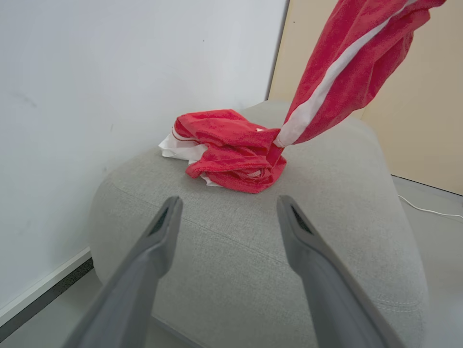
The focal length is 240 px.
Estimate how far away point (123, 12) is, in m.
0.45
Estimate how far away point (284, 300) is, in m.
0.29
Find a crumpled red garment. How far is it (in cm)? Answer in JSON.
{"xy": [228, 150], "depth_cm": 35.9}
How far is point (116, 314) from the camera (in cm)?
5.9
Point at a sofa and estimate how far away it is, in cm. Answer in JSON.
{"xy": [239, 274], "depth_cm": 30.8}
